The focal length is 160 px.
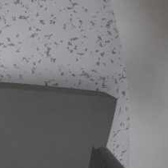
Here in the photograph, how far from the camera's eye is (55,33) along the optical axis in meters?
0.197

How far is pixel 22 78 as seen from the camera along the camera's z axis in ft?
0.634

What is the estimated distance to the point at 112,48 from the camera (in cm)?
21.9

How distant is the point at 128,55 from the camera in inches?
48.96

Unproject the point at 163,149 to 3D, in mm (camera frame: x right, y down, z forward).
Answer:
(900, 642, 1509)

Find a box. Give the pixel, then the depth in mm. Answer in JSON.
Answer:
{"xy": [29, 136], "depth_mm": 162}

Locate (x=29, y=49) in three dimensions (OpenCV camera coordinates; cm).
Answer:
(-6.6, -4.4, 19.2)

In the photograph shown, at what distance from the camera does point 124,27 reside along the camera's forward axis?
3.962ft

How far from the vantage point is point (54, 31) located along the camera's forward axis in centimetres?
19.7

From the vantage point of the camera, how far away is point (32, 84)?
0.198m

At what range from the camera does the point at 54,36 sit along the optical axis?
197 mm
